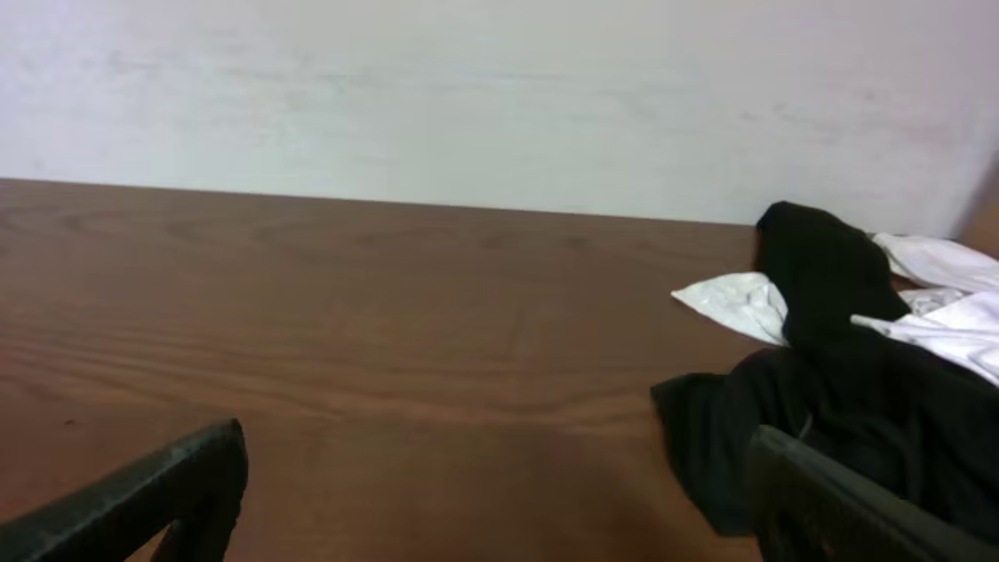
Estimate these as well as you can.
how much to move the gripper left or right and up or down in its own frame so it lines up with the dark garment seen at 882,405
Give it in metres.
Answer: Right: 0.220 meters, down: 0.113 meters
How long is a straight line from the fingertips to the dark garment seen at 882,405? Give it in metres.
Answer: About 0.295 meters
